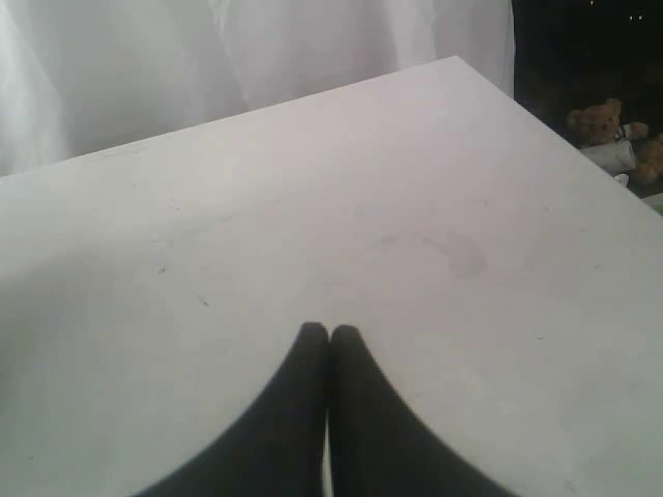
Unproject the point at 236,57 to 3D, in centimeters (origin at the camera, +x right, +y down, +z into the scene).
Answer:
(-13.3, -24.0, 72.6)

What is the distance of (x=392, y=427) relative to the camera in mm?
77

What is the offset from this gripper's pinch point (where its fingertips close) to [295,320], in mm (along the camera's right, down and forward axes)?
(-24, 35, 243)

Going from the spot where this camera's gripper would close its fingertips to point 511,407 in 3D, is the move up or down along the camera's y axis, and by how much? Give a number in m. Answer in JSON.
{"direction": "down", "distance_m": 0.066}

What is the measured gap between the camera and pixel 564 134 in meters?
1.512

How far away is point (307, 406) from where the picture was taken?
82mm

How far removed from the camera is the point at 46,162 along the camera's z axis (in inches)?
29.89

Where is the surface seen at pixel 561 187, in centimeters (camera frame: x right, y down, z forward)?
(18.8, -3.2, 41.8)

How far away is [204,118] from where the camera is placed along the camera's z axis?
761 mm

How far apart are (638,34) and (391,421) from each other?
87.46 inches

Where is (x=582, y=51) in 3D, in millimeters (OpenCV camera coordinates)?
(924, -643, 1889)

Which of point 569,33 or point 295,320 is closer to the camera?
point 295,320

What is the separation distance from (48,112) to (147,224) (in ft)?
1.108

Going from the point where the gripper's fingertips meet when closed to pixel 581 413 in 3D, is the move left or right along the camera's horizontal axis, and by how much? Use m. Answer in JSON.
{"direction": "right", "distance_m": 0.131}

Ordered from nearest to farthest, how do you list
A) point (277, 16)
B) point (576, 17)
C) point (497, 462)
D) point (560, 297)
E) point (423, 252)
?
point (497, 462), point (560, 297), point (423, 252), point (277, 16), point (576, 17)

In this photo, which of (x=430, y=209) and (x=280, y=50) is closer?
(x=430, y=209)

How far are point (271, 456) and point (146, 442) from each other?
0.923 feet

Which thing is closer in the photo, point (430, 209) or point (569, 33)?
point (430, 209)

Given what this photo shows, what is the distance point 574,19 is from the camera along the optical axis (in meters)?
1.826

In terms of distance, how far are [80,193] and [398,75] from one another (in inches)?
16.68

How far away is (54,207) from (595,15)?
190.6cm

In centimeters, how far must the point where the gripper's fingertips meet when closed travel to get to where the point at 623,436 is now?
20.9

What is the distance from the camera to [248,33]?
0.713 meters

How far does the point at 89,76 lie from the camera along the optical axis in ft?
2.306

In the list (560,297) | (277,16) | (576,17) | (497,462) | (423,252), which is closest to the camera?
(497,462)

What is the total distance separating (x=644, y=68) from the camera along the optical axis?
1756 mm

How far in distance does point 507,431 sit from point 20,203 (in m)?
0.588
